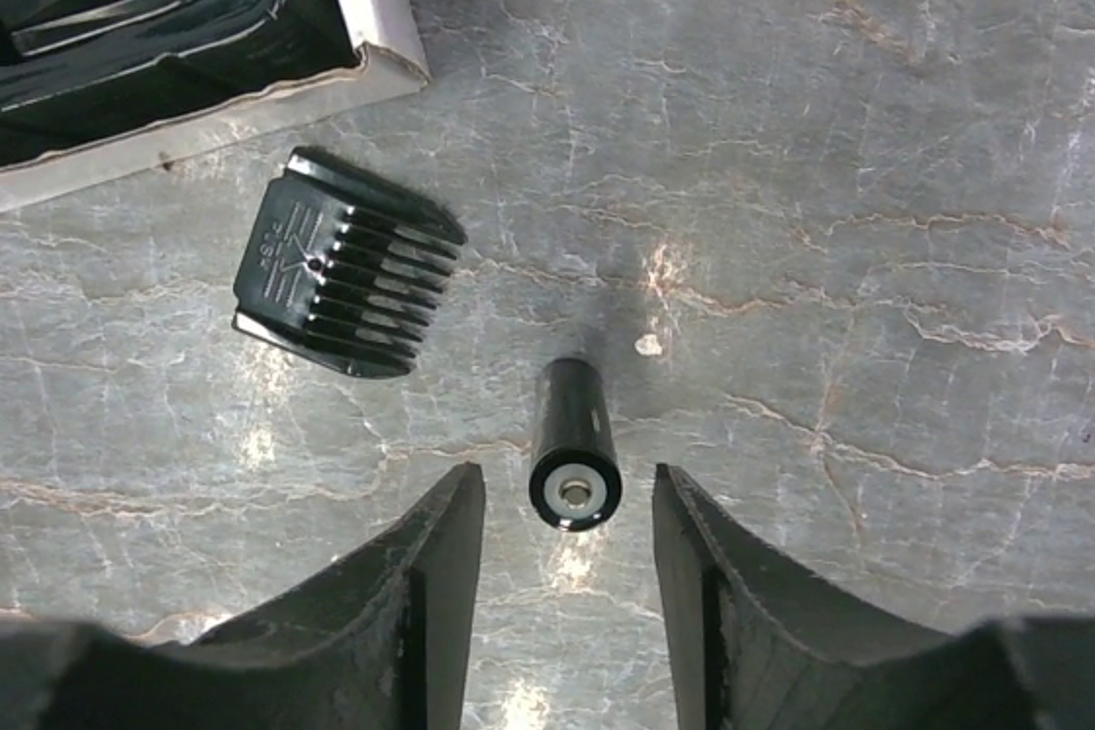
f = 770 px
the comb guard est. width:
48 mm.
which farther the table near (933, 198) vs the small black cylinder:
The table.
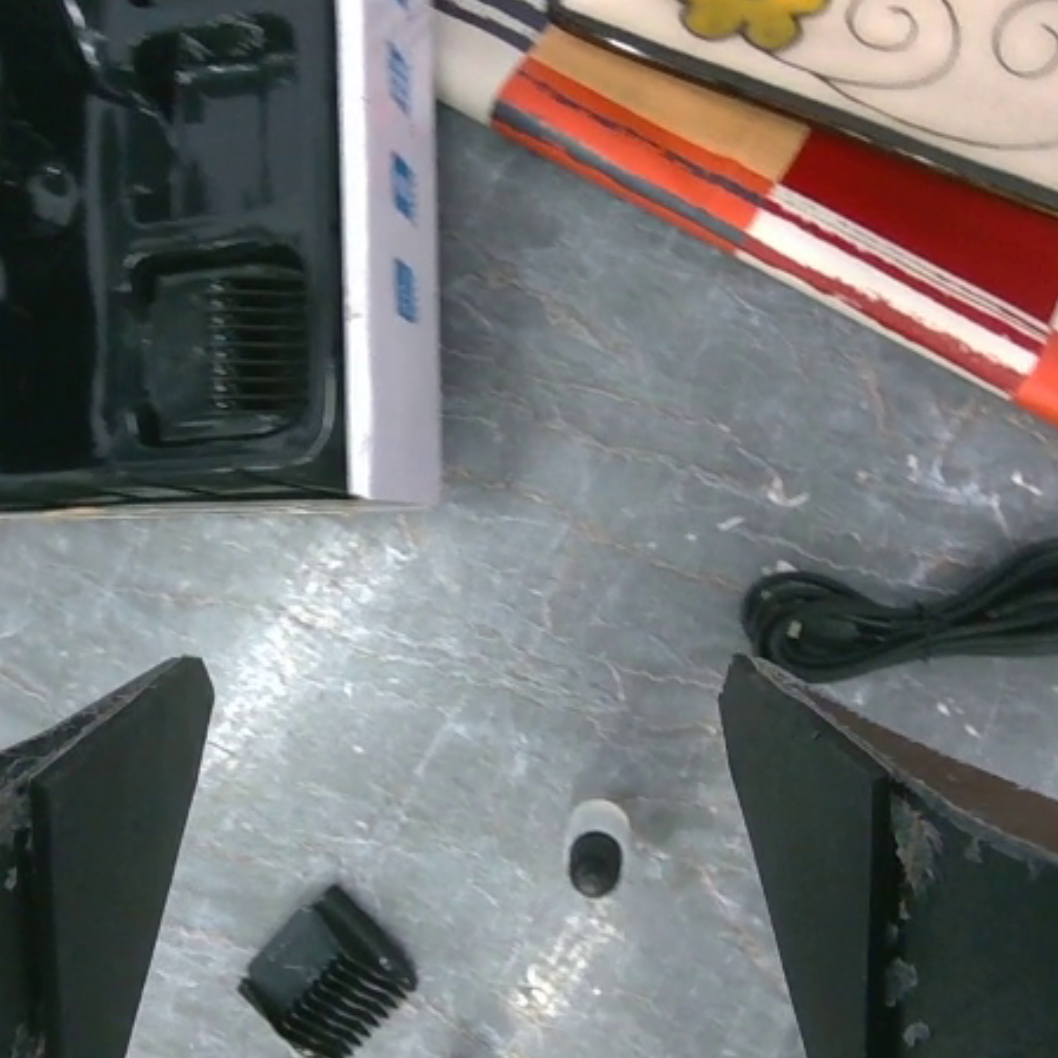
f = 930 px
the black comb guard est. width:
49 mm.
